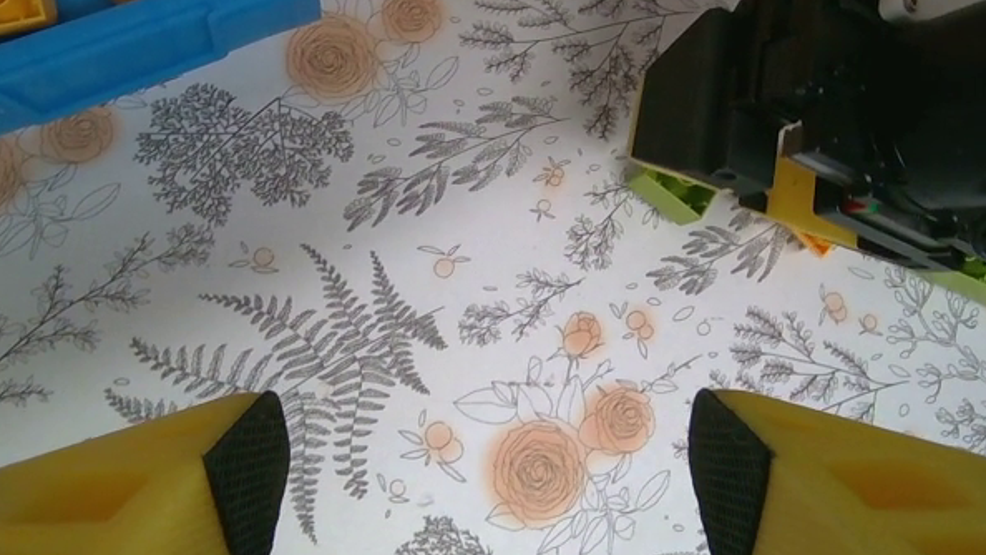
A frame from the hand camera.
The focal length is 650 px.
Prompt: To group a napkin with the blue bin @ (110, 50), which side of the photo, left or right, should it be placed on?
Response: Left.

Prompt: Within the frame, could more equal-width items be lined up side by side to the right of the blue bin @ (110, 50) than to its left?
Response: Yes.

